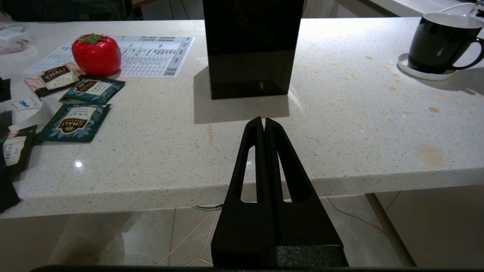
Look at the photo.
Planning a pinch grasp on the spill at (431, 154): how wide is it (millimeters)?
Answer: Side to side, the width of the spill at (431, 154) is about 35 mm.
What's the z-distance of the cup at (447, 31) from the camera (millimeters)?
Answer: From the viewpoint of this photo, the cup at (447, 31) is 421 mm away.
